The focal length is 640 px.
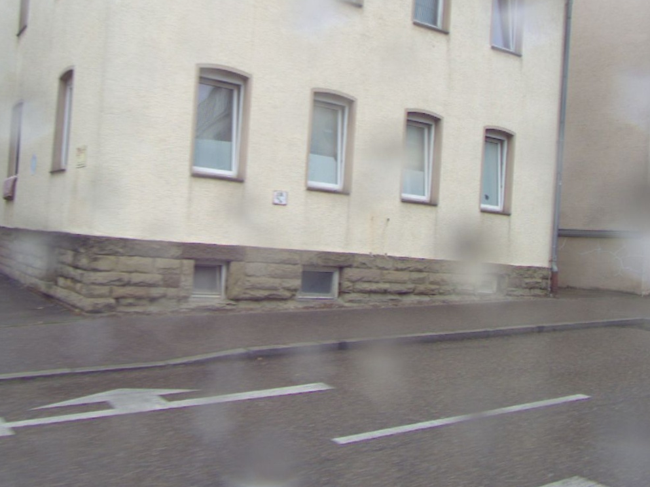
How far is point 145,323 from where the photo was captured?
8.71 m

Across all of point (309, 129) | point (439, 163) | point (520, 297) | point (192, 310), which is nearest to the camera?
point (192, 310)

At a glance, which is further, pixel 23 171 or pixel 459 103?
pixel 459 103

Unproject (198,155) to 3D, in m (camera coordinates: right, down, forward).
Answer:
(-1.91, -1.28, 9.54)

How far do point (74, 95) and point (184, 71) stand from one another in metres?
1.68

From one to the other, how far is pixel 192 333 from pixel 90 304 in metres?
1.63

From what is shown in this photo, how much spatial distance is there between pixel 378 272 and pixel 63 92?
20.3 feet

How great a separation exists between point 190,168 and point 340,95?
3.17m

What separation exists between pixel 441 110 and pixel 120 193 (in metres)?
6.48

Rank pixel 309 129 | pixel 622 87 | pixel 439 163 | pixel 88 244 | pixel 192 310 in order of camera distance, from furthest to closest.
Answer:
pixel 622 87 → pixel 439 163 → pixel 309 129 → pixel 192 310 → pixel 88 244

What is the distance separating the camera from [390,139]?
11.7 metres

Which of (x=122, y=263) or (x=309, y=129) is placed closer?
(x=122, y=263)

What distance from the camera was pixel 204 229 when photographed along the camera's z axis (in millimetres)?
9491

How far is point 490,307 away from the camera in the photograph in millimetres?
11595

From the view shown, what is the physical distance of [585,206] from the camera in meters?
17.8

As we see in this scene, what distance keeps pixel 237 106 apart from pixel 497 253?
6478 millimetres

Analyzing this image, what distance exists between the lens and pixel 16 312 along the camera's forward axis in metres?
8.11

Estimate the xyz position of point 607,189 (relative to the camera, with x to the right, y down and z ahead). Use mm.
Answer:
(6893, -1315, 17359)

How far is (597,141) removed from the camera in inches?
693

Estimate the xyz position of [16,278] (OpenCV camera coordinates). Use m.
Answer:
(-5.79, 0.65, 11.41)

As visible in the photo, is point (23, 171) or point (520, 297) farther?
point (520, 297)

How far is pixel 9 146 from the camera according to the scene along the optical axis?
1335 centimetres

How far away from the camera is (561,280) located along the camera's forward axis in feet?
59.3
